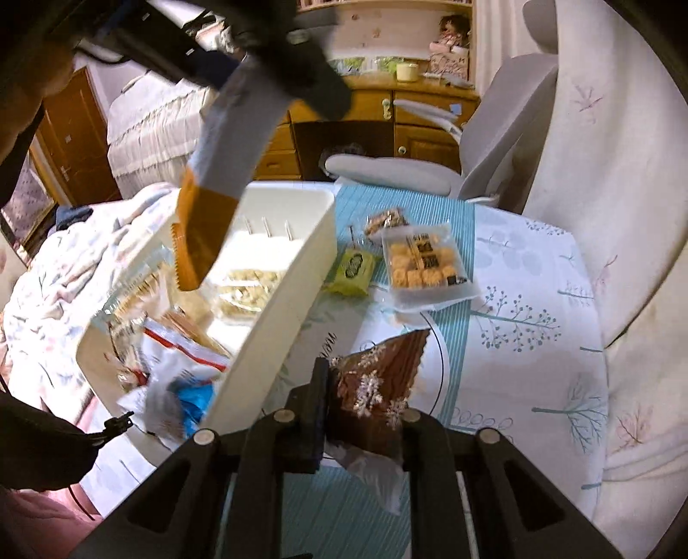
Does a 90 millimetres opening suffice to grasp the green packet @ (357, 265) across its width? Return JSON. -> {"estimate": true}
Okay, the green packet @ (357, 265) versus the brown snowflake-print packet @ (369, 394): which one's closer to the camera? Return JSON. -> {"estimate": "brown snowflake-print packet"}
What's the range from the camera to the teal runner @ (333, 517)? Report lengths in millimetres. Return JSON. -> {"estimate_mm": 169}
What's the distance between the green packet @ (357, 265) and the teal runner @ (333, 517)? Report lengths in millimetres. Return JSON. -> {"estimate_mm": 265}
